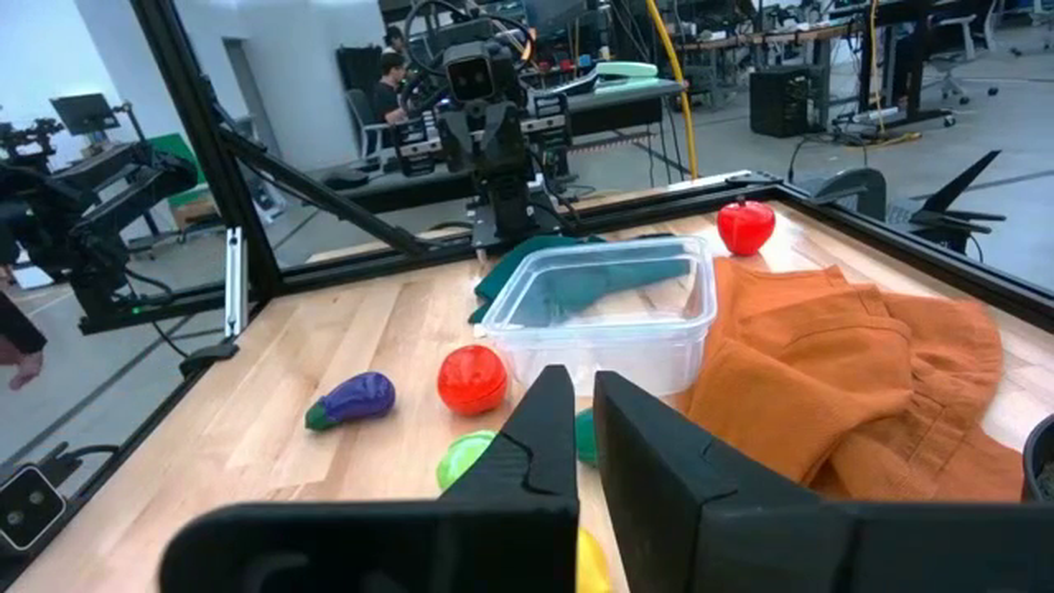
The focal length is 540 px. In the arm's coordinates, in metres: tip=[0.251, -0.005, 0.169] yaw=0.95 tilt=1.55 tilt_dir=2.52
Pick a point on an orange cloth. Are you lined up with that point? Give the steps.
Orange cloth: pixel (844, 427)
Spot straight below the gripper: below the picture
Error right in the picture ≈ 0.127 m
Error up in the picture ≈ 0.125 m
Picture right, in the arm's axes = (cos(yaw), sin(yaw)) = (cos(0.95), sin(0.95)) = (0.582, 0.813)
Picture up, in the arm's axes = (-sin(yaw), cos(yaw)) = (-0.813, 0.582)
Move = error right · picture right + error up · picture up = 0.127 · (0.582, 0.813) + 0.125 · (-0.813, 0.582) = (-0.028, 0.176) m
New position = tip + move = (0.251, -0.005) + (-0.028, 0.176) = (0.223, 0.171) m
Length of the move = √((-0.028)² + 0.176²) = 0.178 m
Lined up (within 0.02 m)? 0.178 ≥ 0.02, so no
